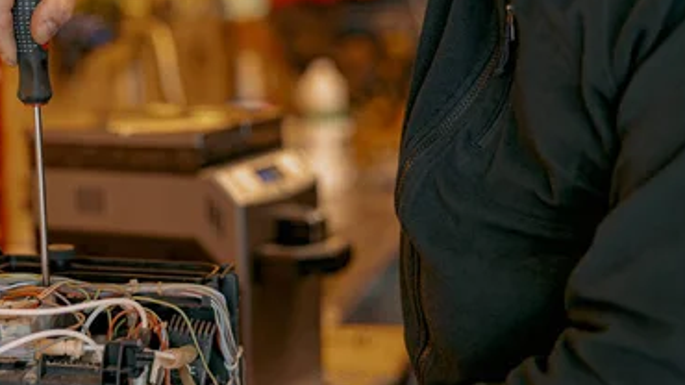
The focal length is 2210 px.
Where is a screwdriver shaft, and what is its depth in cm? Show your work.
Position in the image: (41, 198)
Edges: (37, 106), (45, 284)
Apparent size = sqrt((45 - 37)**2 + (284 - 106)**2) = 178 px
Actual size ~ 13.5 cm
Distance = focal length * actual size / apparent size = 2210 * 13.5 / 178 = 167.6 cm
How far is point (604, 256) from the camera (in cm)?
142.5
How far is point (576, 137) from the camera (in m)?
1.50
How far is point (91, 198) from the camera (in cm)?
257.9
